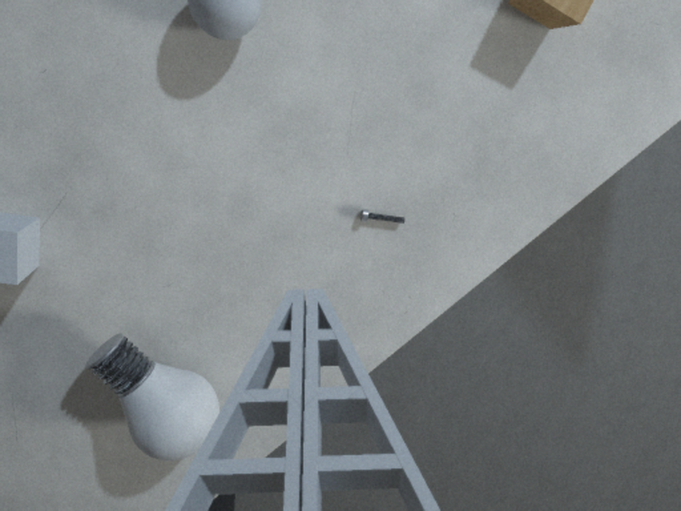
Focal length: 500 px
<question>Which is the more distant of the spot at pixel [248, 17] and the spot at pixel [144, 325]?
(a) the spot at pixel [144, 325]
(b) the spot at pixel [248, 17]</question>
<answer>a</answer>
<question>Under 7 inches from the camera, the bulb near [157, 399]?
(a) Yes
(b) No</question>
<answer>b</answer>
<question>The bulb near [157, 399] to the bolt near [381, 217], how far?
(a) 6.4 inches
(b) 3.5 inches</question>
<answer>a</answer>
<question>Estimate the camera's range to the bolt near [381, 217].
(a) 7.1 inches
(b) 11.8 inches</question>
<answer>b</answer>
